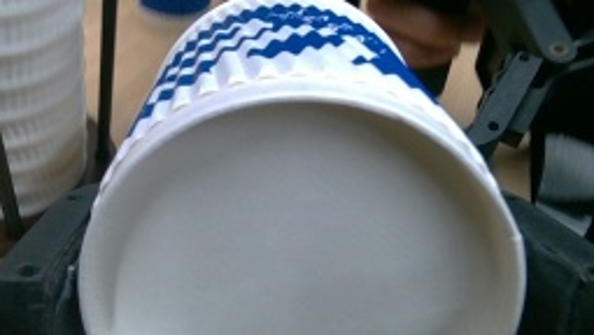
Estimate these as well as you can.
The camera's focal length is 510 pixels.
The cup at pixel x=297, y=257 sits 7.2 centimetres from the camera.
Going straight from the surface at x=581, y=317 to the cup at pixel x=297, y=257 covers 3.9 centimetres.
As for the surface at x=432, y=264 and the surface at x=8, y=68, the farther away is the surface at x=8, y=68.
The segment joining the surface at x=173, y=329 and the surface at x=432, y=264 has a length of 3.9 centimetres.
